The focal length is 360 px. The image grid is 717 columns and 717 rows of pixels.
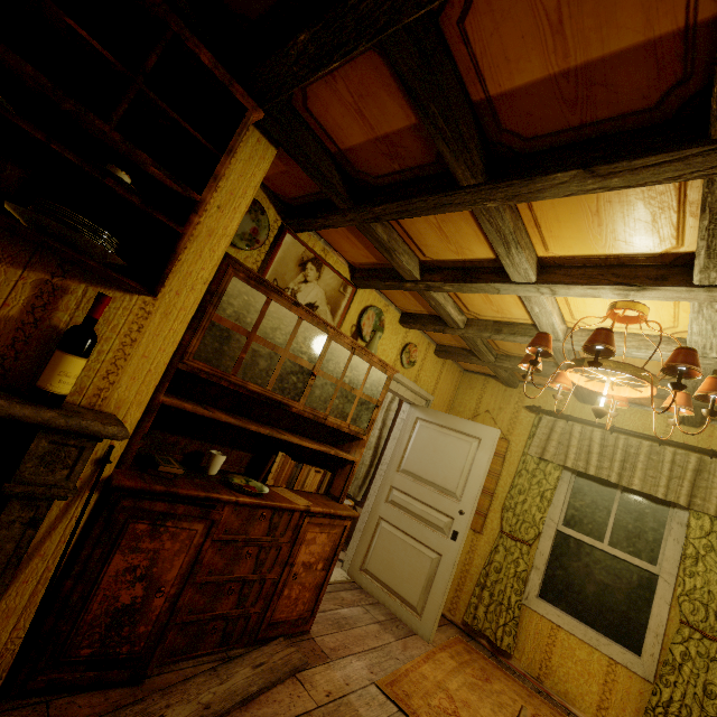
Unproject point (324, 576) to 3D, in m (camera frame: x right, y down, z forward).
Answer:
(-0.27, 1.71, 2.81)

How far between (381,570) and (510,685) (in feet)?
4.71

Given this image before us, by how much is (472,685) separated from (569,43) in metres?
4.13

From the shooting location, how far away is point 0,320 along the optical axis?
133 centimetres

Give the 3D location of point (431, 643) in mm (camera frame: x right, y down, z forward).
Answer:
(696, 2703, 3398)

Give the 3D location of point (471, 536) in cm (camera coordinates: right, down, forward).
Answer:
(133, 210, 423)

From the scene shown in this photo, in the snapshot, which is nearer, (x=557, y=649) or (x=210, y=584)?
(x=210, y=584)

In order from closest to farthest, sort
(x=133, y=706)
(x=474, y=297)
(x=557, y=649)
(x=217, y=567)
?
(x=133, y=706) → (x=217, y=567) → (x=474, y=297) → (x=557, y=649)

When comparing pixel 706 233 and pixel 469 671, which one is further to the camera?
pixel 469 671

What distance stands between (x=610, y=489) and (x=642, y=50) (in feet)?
12.8

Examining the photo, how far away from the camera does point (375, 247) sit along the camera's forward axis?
2.55 metres

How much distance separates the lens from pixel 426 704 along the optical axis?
2.51 m

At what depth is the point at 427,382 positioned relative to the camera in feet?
14.8

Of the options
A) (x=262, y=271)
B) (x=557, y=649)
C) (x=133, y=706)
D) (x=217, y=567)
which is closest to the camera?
(x=133, y=706)

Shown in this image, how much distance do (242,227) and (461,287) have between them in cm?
160

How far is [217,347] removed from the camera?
80.3 inches

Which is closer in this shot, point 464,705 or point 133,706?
point 133,706

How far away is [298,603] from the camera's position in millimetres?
2654

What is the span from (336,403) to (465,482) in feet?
5.92

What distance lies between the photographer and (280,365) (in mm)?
2316

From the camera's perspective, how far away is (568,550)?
3.71 meters

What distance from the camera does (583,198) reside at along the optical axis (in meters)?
1.62

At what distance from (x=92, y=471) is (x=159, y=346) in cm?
62
